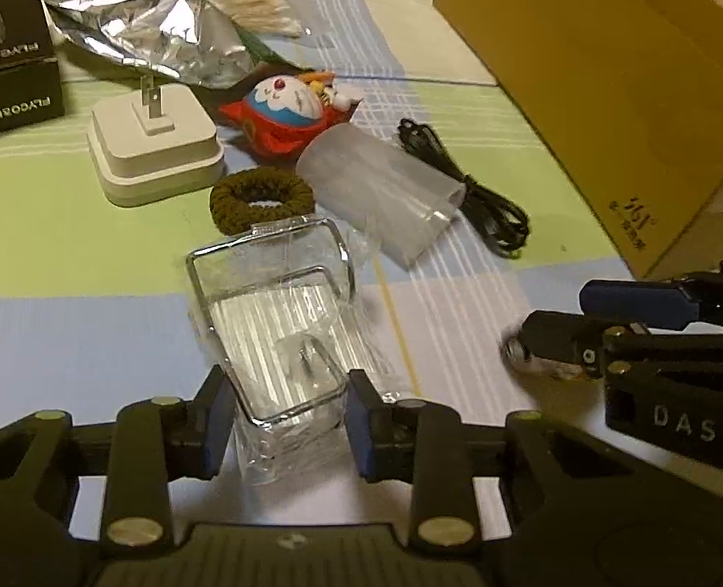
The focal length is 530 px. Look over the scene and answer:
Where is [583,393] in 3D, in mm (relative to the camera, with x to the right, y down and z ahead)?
(106, 49, 235)

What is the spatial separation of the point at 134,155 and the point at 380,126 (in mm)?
155

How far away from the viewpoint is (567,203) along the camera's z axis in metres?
0.316

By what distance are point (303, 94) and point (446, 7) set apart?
26.3cm

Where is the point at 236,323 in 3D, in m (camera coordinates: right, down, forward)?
(-0.038, 0.009, 0.158)

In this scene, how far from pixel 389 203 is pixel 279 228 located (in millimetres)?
93

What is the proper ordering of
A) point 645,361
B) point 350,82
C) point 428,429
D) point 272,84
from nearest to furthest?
1. point 428,429
2. point 645,361
3. point 272,84
4. point 350,82

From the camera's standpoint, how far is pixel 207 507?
0.170 meters

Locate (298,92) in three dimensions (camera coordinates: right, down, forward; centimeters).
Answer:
(-3.0, -9.9, 24.8)

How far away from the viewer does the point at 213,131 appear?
9.43 inches

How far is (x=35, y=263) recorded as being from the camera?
205mm

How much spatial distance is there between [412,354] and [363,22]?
29.7 cm

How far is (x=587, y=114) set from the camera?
300 mm

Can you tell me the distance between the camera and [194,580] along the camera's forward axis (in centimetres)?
5.3

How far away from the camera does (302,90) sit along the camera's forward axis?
0.818 feet

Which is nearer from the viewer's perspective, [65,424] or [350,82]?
[65,424]

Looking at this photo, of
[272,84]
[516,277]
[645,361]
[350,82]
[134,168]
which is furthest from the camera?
[350,82]

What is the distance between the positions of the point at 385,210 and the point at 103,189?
138 mm

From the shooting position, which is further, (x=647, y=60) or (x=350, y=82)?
(x=350, y=82)

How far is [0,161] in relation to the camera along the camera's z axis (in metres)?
0.231

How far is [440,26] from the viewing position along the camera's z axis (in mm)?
421

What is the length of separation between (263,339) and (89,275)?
4.10 inches
